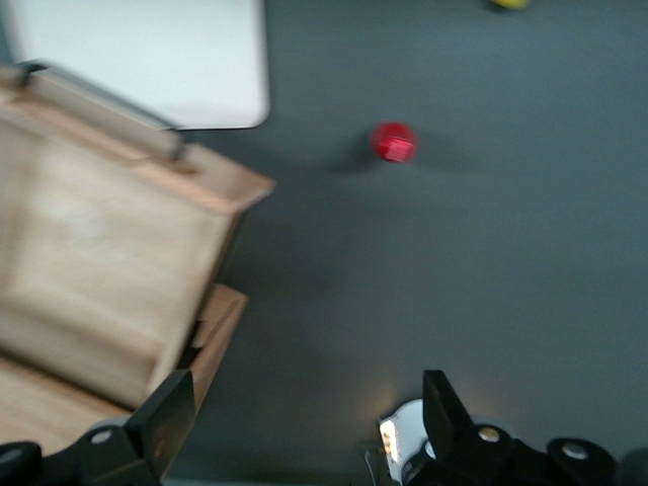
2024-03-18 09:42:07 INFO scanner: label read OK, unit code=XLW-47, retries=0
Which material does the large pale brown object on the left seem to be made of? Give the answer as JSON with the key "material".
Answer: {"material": "wood"}
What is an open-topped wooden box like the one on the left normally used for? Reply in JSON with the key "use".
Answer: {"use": "holding or storing things"}
Relative to the camera, is the point at pixel (102,263) farther off than pixel (399,206)? Yes or no?
Answer: No
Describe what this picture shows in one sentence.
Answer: A robot gripper's black fingers reach over a dark grey surface with a pale wooden box-like object, a white panel with rounded corners, a small red object and a partly hidden white object.
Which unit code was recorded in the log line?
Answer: XLW-47
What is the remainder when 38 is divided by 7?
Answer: The remainder is 3.
Not the pixel distance, the real one: how far is pixel (399,206) from pixel (299,49)?
Answer: 28.7 centimetres
